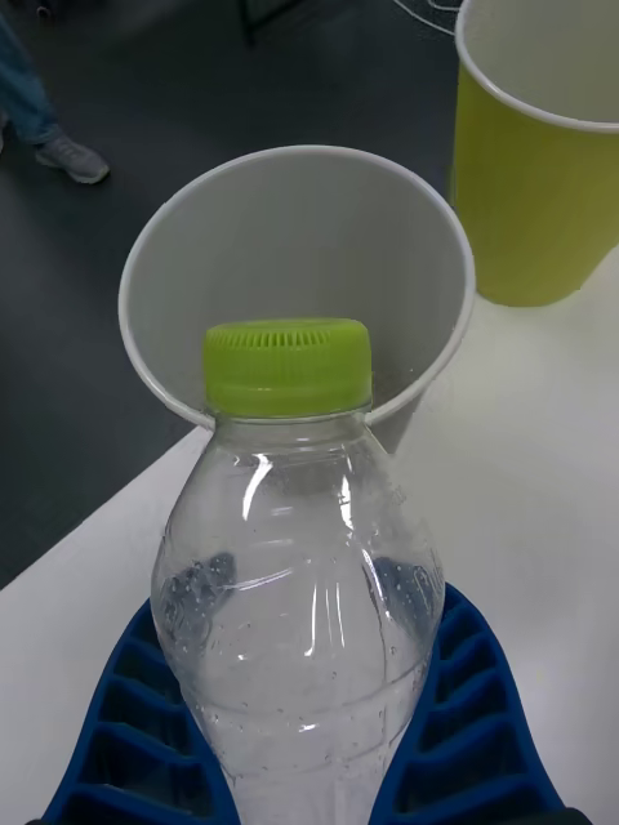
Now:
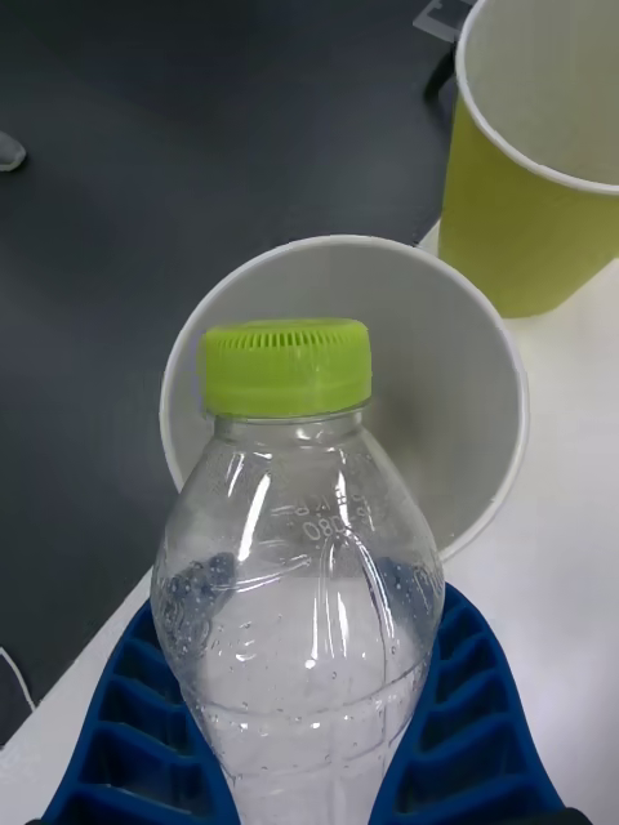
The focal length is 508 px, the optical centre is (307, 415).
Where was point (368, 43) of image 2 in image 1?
[434, 110]
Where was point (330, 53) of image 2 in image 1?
[398, 116]
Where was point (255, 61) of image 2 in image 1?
[329, 115]
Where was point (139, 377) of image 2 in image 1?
hidden
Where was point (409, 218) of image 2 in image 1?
hidden
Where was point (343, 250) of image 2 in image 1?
[328, 166]
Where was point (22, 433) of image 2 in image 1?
[49, 414]
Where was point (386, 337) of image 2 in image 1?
[370, 278]
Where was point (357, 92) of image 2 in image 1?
[418, 150]
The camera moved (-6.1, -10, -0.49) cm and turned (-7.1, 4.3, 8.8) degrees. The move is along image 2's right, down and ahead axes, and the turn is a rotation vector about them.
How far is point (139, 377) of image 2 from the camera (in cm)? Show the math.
Same point in image 1: hidden, so can't triangulate
Depth ≈ 132.6 cm
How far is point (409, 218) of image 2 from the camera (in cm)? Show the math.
Same point in image 1: hidden, so can't triangulate
Depth ≈ 140.2 cm
